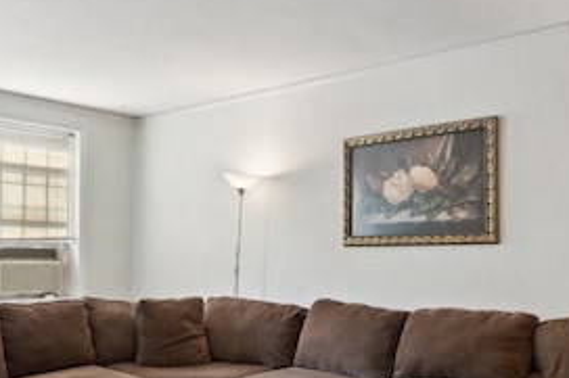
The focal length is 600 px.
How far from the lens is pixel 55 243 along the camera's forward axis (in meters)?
5.28

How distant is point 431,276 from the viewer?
3.59m

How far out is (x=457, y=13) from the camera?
3093 mm

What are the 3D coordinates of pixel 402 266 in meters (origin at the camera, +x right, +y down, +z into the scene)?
(0.76, 0.50, 3.73)

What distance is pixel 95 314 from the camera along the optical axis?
12.9 ft

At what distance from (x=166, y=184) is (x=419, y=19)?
297 cm

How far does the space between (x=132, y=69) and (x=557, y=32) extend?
8.84ft

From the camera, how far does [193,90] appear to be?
4766mm

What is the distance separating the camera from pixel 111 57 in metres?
4.00

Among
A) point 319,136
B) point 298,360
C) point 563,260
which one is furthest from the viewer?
point 319,136

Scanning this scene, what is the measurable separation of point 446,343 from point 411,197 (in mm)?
1024

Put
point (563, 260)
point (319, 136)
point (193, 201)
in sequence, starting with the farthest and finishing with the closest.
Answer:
point (193, 201) → point (319, 136) → point (563, 260)

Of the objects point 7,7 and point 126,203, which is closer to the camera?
point 7,7

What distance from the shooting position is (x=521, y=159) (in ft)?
10.7

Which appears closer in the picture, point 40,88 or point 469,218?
point 469,218

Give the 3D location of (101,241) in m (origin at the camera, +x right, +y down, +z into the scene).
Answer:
(-1.62, 0.49, 5.48)

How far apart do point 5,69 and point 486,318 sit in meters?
3.55

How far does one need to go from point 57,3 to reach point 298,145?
6.09ft

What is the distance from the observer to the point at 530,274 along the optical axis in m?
3.18

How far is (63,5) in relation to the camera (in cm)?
319

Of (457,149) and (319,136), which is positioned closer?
(457,149)

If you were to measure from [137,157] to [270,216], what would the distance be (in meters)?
1.82

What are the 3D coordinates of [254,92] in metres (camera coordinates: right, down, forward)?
(-0.22, -0.72, 4.76)
